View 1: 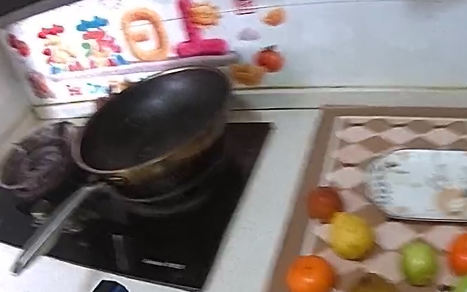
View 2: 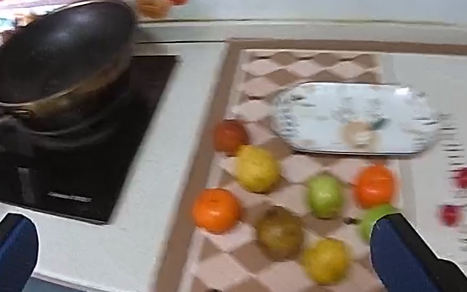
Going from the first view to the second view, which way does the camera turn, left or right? right
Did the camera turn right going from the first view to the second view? yes
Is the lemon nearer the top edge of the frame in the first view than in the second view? no
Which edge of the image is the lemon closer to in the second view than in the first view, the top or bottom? top
